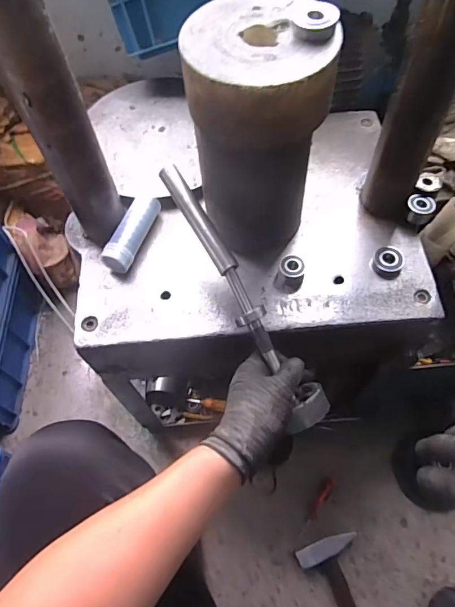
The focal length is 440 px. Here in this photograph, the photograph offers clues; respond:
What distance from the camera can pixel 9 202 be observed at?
104.4 centimetres

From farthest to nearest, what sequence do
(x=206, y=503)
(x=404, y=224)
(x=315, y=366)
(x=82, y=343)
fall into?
1. (x=315, y=366)
2. (x=404, y=224)
3. (x=82, y=343)
4. (x=206, y=503)

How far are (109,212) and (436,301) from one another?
1.426ft

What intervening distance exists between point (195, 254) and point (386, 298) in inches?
10.20

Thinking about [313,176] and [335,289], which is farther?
[313,176]

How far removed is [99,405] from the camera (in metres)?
0.965

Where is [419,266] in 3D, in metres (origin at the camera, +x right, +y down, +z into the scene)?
(0.251, -0.048, 0.571)

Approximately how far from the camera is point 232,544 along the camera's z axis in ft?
2.723

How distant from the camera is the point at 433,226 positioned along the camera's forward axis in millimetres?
640

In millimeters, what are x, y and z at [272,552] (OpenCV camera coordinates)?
(84, 464, 816)

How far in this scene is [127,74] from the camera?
1.055m

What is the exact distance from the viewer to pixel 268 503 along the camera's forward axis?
84.5 cm

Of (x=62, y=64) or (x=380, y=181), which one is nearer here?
(x=62, y=64)

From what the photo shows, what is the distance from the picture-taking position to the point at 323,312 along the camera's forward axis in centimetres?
54.8

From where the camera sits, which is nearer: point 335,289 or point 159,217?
point 335,289

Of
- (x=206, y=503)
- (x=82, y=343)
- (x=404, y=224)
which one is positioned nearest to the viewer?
(x=206, y=503)

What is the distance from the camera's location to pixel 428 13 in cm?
39.5

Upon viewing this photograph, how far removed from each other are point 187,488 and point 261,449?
0.273ft

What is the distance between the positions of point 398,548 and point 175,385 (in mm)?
526

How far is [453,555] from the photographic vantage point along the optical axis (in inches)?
31.73

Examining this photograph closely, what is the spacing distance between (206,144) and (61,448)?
0.356 m

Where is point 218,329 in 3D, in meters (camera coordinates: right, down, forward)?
(-0.012, 0.033, 0.544)

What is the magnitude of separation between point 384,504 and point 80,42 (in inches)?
46.68
